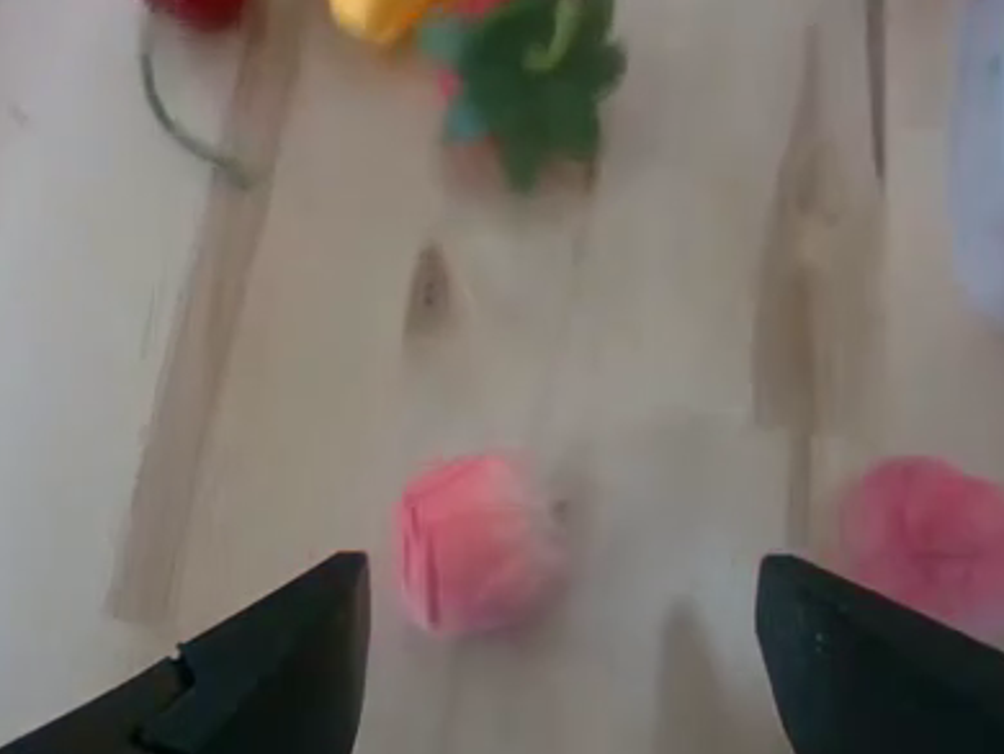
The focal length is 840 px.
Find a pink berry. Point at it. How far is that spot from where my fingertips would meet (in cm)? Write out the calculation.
Where the fingertips would meet: at (568, 590), depth ≈ 11.0 cm
Pink berry: at (482, 544), depth ≈ 12.1 cm
Forward = object depth - fingertip depth = 12.1 - 11.0 = 1.1 cm
Right of the fingertips ≈ -1.1 cm
Down from the fingertips ≈ -0.5 cm
Distance = √(forward² + right² + down²) = √(1.1² + (-1.1)² + (-0.5)²) = 1.6 cm
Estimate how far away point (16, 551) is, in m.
0.15
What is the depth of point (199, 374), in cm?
15.7
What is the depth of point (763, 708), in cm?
13.6
